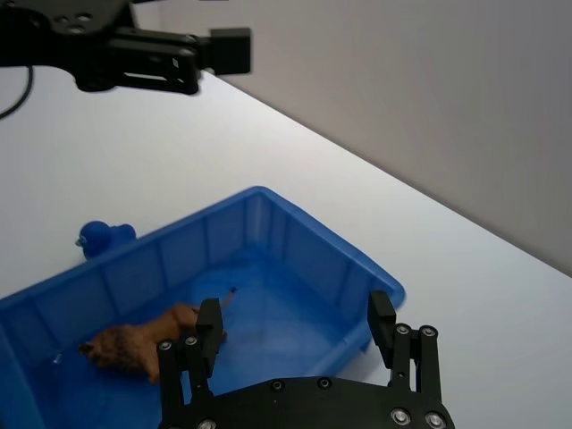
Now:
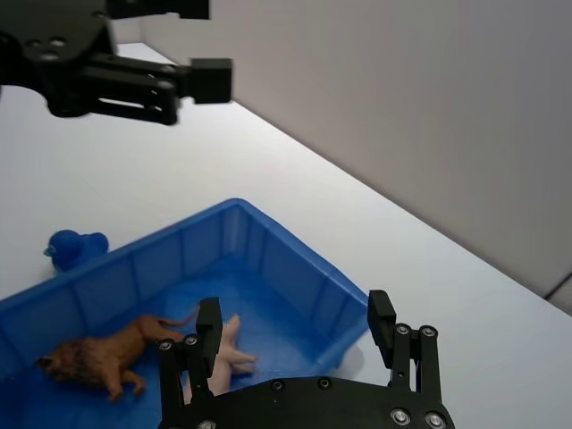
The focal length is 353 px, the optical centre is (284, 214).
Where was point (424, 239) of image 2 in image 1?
[450, 226]
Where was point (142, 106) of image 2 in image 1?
[165, 79]
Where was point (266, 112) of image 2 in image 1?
[286, 106]
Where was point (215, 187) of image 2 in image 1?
[237, 180]
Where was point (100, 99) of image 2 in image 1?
[125, 74]
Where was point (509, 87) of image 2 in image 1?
[538, 62]
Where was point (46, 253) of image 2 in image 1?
[77, 243]
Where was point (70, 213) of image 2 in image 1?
[98, 207]
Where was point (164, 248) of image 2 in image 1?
[188, 235]
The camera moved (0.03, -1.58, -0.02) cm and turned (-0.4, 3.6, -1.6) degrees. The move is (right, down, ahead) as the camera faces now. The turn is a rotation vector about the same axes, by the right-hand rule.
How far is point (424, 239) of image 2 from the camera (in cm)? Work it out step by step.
Same point in image 1: (450, 226)
Lens distortion: small
With the camera's turn undone = (450, 226) rotated by (0.4, -3.6, 1.6) degrees = (423, 227)
Disparity in y = 227 - 239 = -12 px
Pixels from centre = 227 - 214 = 13 px
Depth = (focal length · move down - pixels from centre · move ahead) / disparity = (353 · (-1.58) - 13 · (-0.02)) / (-12) = (-557.74 - (-0.26)) / (-12) = -557.48 / (-12) = 46.5 cm
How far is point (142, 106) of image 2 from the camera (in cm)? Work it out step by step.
Same point in image 1: (165, 79)
Lens distortion: small
With the camera's turn undone = (165, 79) rotated by (0.4, -3.6, 1.6) degrees = (143, 69)
Disparity in y = 69 - 106 = -37 px
Pixels from centre = 69 - 214 = -145 px
Depth = (focal length · move down - pixels from centre · move ahead) / disparity = (353 · (-1.58) - (-145) · (-0.02)) / (-37) = (-557.74 - 2.9) / (-37) = -560.64 / (-37) = 15.2 cm
